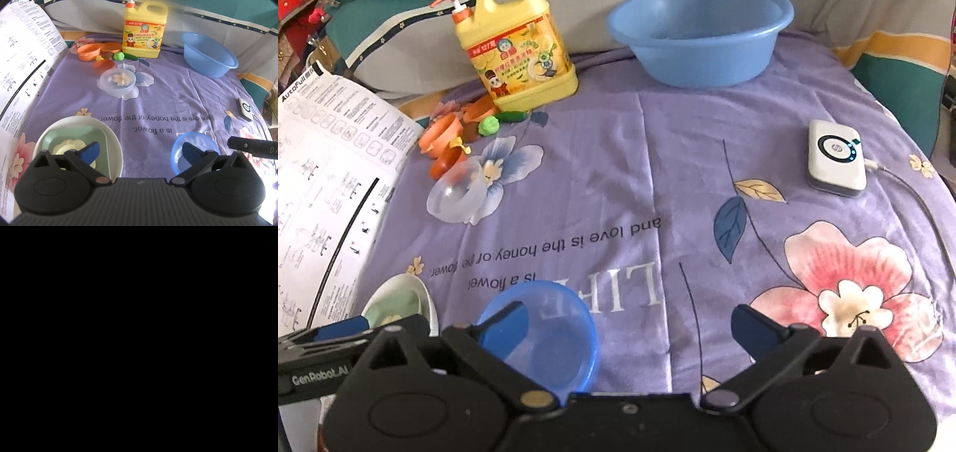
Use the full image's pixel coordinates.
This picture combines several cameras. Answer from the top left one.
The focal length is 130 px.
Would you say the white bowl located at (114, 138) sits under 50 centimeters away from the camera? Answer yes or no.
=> yes
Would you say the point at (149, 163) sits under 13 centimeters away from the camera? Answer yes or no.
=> no
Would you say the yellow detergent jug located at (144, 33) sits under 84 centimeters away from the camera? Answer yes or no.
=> yes
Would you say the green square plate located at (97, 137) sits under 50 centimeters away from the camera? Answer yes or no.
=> yes
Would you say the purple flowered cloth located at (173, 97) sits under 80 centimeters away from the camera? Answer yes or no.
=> yes
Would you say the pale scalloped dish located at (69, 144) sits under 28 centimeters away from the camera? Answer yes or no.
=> yes
